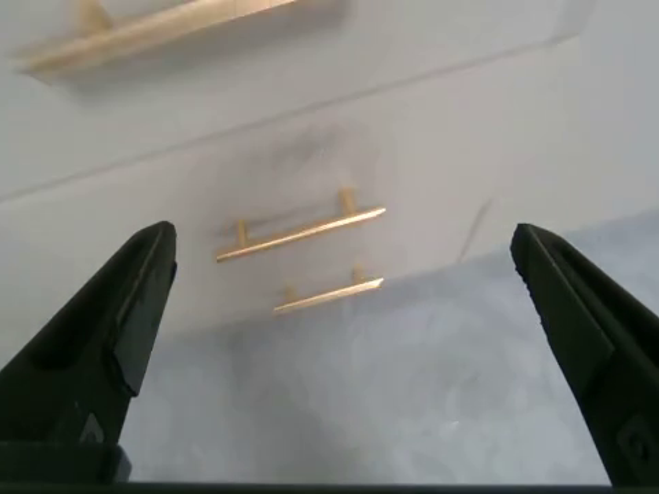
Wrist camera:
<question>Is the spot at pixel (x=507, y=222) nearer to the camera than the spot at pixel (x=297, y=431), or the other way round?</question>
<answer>spot at pixel (x=507, y=222)</answer>
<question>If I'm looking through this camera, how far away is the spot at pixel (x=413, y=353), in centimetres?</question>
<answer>78.8</answer>
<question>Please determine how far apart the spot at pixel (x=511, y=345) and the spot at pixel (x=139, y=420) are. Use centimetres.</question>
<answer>69.4</answer>
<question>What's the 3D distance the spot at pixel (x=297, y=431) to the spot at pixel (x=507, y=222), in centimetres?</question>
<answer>50.5</answer>
